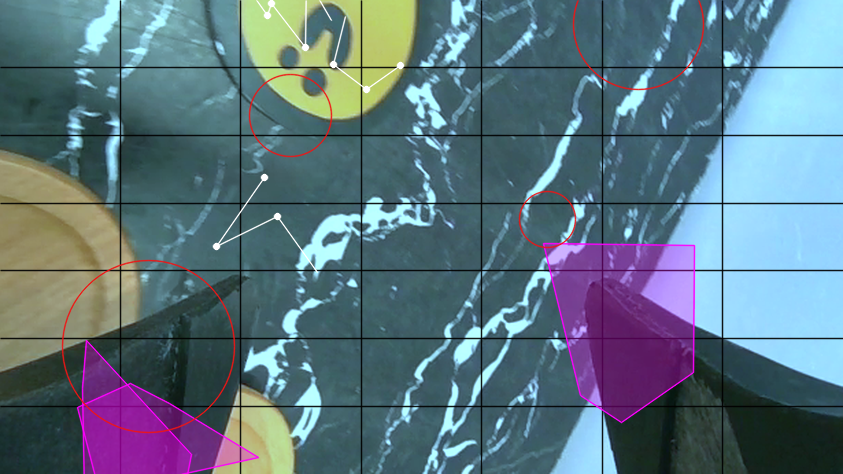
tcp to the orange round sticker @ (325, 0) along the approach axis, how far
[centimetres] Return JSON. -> {"value_cm": 10.0}
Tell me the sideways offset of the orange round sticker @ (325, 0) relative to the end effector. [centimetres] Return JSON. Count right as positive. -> {"right_cm": -3.2}
